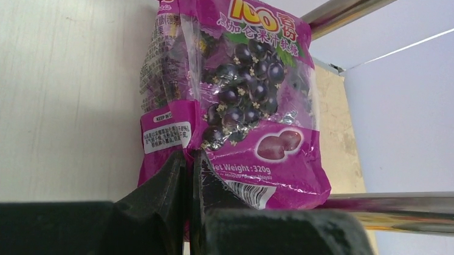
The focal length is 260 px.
**Question:** Do I correct left or right to get aligned with the purple pouch near (228, 88)?
A) left
B) right
**Answer:** B

**Question:** Forward gap along the tool axis between gripper tips and the purple pouch near (228, 88)?
A) 2.5 inches
B) 9.7 inches
C) 4.9 inches
D) 1.3 inches
**Answer:** D

